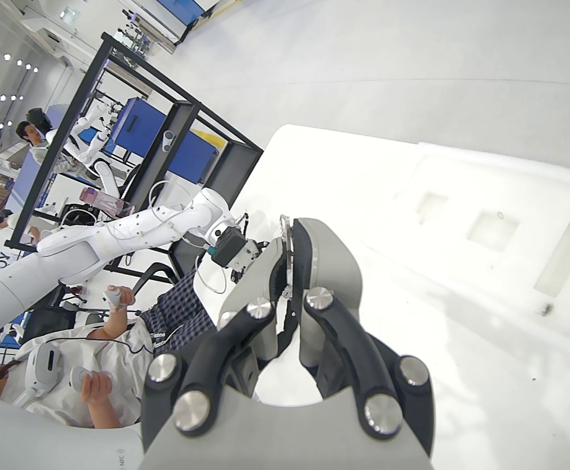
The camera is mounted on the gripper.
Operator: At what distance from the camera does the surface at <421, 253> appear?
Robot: around 375 mm
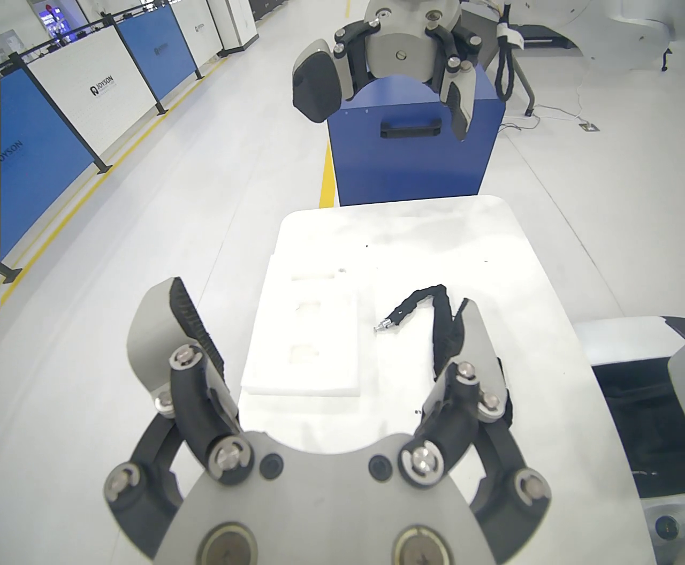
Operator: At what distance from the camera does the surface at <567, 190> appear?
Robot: around 1476 mm
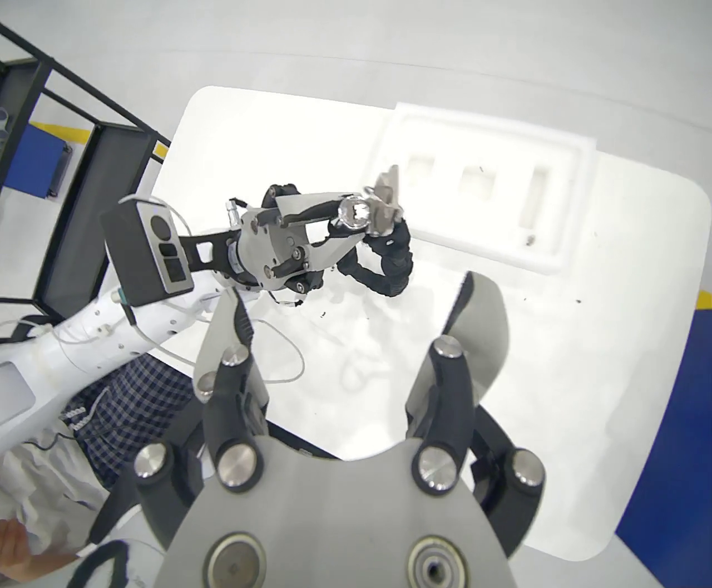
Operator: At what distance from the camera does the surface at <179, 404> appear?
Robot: around 627 mm
